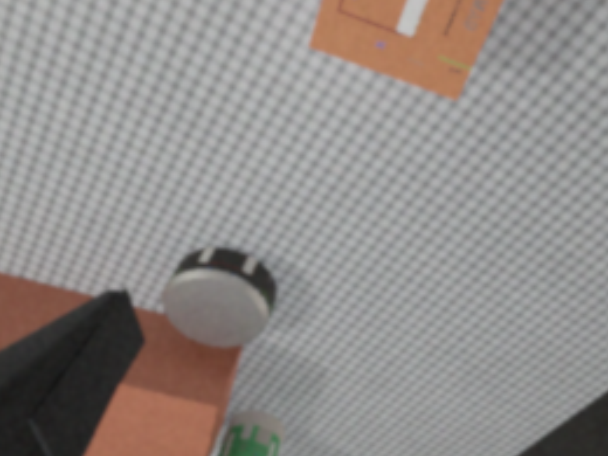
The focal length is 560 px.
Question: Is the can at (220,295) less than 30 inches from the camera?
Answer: yep

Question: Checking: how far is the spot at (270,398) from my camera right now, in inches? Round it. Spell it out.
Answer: twenty-four inches

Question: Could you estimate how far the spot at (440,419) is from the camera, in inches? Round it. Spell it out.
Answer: twenty-three inches

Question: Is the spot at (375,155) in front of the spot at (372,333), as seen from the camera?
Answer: yep

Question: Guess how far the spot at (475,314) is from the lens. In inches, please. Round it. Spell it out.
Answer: nineteen inches

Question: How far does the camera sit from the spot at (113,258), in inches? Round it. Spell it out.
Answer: twenty inches

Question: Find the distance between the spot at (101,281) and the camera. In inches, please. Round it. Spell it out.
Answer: twenty-one inches

